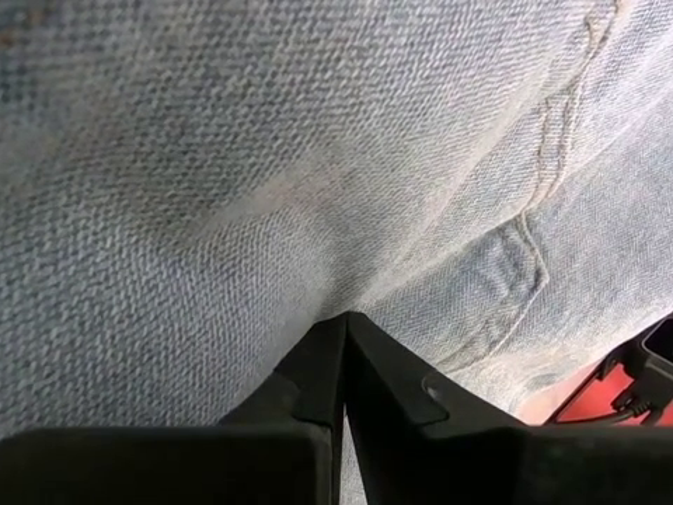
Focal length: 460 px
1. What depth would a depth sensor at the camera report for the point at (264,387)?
68 mm.
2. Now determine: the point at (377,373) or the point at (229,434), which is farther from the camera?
The point at (377,373).
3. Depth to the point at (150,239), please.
74 mm.
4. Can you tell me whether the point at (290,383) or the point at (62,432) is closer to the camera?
The point at (62,432).
